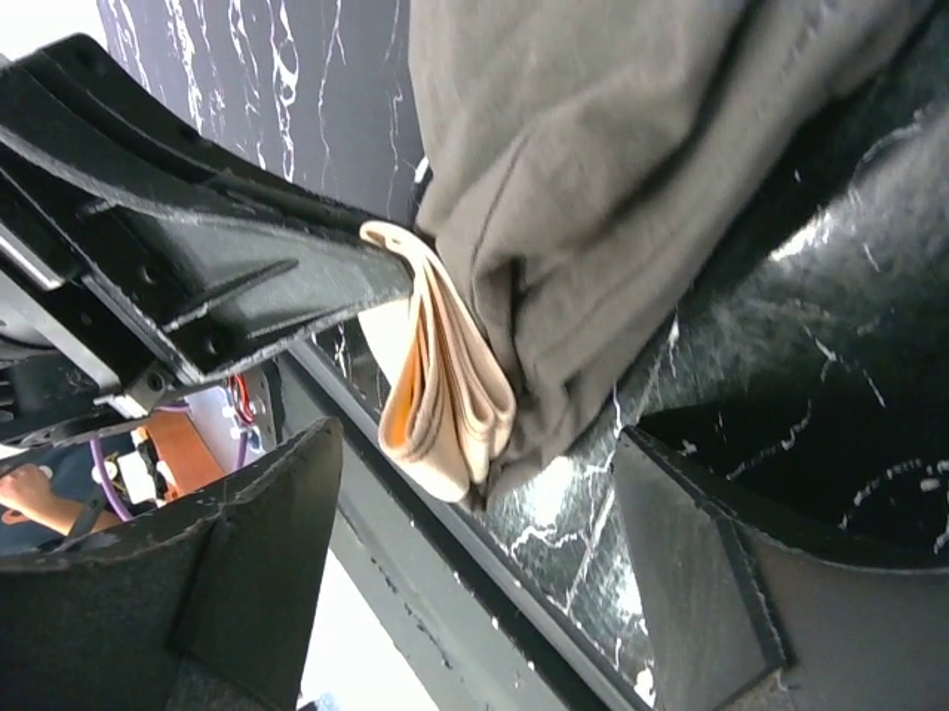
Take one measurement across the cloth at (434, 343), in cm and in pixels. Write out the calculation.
Real span: about 7.9 cm
Opposite edges: (417, 237), (460, 502)
Span in the image = sqrt((460 - 417)^2 + (502 - 237)^2) = 268 px
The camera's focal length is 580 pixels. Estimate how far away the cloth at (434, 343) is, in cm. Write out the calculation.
Distance = focal length * real span / span in the image = 580 * 7.9 / 268 = 17.1 cm
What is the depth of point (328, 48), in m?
0.21
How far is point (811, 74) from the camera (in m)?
0.09
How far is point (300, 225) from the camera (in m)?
0.17
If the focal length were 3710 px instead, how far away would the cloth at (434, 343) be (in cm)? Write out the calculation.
Distance = focal length * real span / span in the image = 3710 * 7.9 / 268 = 109.4 cm
